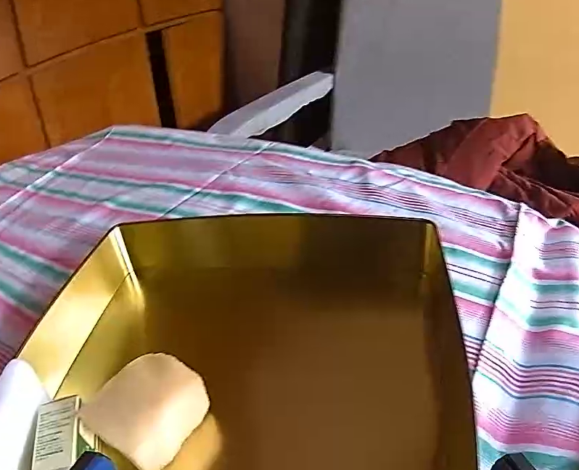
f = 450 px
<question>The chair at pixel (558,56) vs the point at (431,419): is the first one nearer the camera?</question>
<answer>no</answer>
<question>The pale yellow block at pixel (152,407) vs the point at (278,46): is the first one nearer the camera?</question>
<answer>yes</answer>
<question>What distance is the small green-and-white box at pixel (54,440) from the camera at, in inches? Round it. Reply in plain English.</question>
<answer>In this image, the depth of the small green-and-white box at pixel (54,440) is roughly 8in.</answer>
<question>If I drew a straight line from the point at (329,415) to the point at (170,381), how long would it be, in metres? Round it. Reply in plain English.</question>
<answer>The point at (170,381) lies at a distance from the point at (329,415) of about 0.10m.</answer>
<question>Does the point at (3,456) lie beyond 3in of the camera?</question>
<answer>yes</answer>
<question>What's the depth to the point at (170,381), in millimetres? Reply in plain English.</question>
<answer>The point at (170,381) appears at a camera distance of 232mm.</answer>
